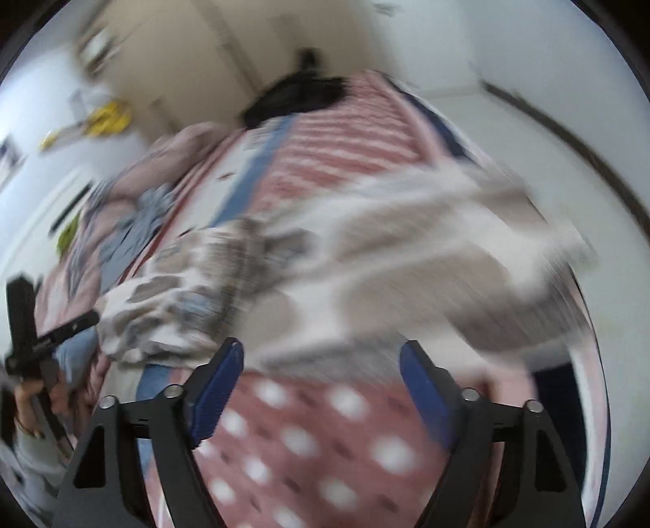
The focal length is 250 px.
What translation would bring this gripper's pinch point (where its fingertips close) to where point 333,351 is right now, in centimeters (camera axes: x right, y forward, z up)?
(0.8, 3.2, -1.3)

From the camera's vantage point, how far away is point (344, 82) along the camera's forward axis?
612mm

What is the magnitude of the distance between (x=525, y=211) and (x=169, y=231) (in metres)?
0.659

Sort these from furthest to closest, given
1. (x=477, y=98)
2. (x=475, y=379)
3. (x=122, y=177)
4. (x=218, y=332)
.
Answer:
(x=477, y=98) → (x=122, y=177) → (x=218, y=332) → (x=475, y=379)

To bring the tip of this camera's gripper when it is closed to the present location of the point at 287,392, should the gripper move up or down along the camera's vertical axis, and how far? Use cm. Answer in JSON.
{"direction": "down", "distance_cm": 4.2}

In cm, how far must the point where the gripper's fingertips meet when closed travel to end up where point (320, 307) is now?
5.8

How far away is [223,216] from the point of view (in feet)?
1.314

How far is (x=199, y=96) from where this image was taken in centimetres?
143.4

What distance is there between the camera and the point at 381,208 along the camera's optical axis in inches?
8.49

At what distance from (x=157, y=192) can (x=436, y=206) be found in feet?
2.721

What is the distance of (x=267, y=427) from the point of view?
145mm

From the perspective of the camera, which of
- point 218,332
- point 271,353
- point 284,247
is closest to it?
point 271,353

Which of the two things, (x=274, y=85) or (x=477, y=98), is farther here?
(x=477, y=98)

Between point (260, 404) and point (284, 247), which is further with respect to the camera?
point (284, 247)

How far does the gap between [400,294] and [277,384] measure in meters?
0.105

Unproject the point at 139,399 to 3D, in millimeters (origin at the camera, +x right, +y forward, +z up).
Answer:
(-224, 224, -152)

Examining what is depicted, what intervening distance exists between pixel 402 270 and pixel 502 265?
73mm

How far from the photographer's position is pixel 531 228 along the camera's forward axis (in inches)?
5.63

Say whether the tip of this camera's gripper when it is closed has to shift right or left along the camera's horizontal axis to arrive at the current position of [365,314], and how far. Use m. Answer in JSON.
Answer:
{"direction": "right", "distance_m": 0.029}

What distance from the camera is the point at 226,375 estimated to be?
88mm

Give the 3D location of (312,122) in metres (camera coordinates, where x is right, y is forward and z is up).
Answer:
(-0.017, 0.537, 0.383)

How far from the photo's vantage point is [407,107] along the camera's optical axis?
0.385 metres

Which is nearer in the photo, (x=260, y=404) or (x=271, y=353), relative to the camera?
(x=260, y=404)

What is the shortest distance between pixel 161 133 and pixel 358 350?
2518 millimetres

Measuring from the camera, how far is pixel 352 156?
328mm

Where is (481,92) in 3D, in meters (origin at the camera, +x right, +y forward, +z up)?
(1.475, 1.446, 1.679)

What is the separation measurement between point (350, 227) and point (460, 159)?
0.164m
